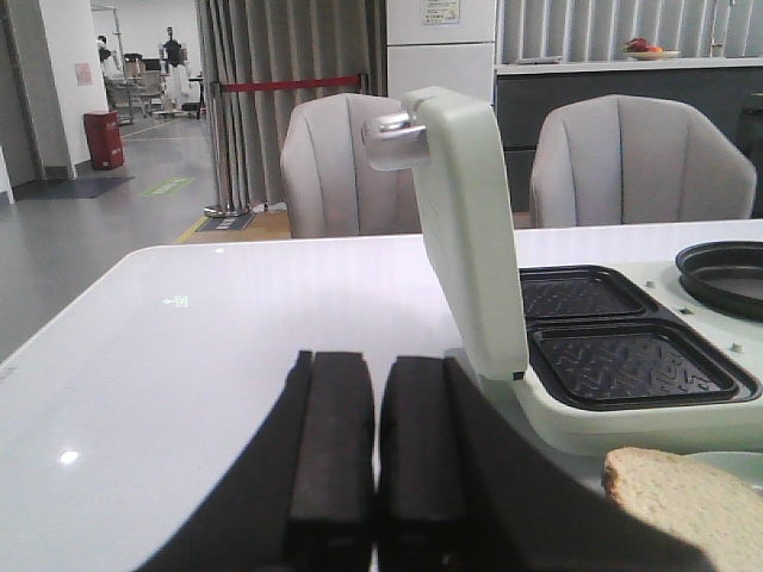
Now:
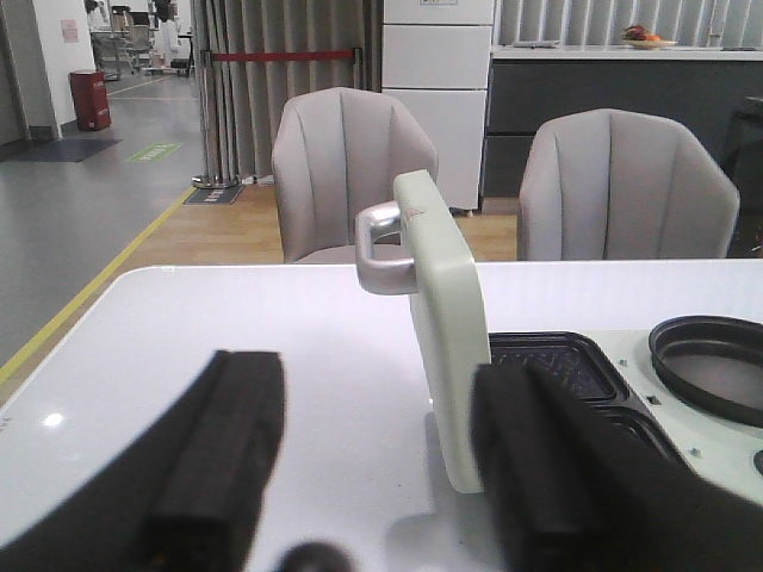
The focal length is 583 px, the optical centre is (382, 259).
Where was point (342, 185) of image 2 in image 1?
[352, 189]
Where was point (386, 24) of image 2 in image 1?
[390, 46]
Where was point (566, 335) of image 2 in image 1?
[589, 268]
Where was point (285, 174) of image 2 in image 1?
[294, 177]
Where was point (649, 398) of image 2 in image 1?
[680, 310]
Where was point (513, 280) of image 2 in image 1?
[529, 243]
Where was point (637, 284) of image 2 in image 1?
[658, 241]
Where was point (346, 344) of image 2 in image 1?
[359, 299]
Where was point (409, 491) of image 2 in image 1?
hidden
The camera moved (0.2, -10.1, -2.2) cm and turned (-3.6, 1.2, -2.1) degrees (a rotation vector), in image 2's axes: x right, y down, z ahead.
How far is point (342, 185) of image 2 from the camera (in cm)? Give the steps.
Match in image 1: (352, 189)
Lens distortion: small
Corrected for the turn = (352, 189) rotated by (3.6, -1.2, 2.1) degrees = (343, 150)
Shift in y = 150 - 185 = -35 px
Pixels from centre = 150 - 259 = -109 px
Depth = (focal length * move down - pixels from centre * move ahead) / shift = (583 * (-10.1) - (-109) * (-2.2)) / (-35) = (-5888.3 - 239.8) / (-35) = -6128.1 / (-35) = 175.1 cm
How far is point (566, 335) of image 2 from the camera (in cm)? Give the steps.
Match in image 1: (589, 268)
Lens distortion: small
Corrected for the turn = (589, 268) rotated by (3.6, -1.2, 2.1) degrees = (576, 239)
Shift in y = 239 - 335 = -96 px
Pixels from centre = 239 - 259 = -20 px
Depth = (focal length * move down - pixels from centre * move ahead) / shift = (583 * (-10.1) - (-20) * (-2.2)) / (-96) = (-5888.3 - 44) / (-96) = -5932.3 / (-96) = 61.8 cm
